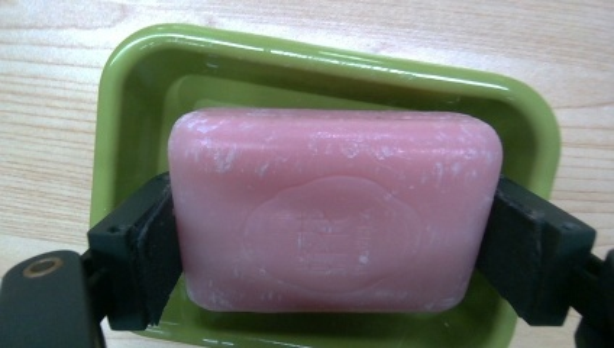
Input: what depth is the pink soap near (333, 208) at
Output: 7.0cm.
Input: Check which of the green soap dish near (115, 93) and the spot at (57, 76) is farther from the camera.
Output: The spot at (57, 76).
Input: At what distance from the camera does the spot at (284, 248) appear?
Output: 7.4cm.
